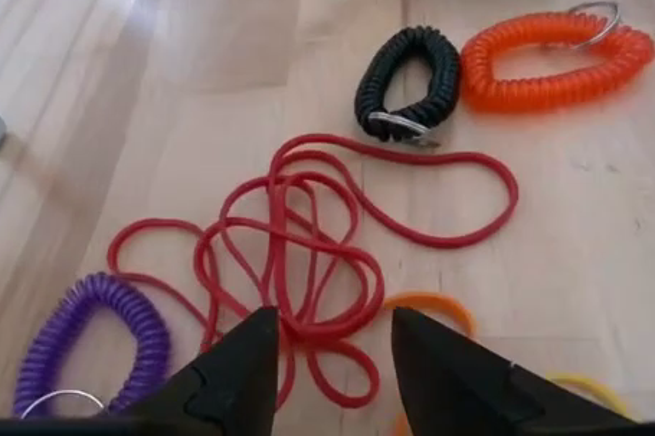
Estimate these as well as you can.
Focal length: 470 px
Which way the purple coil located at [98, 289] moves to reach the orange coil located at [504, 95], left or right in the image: right.
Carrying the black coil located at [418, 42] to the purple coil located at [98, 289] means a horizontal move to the left in the frame.
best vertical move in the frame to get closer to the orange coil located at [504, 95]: up
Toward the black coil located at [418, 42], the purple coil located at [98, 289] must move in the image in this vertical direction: up.
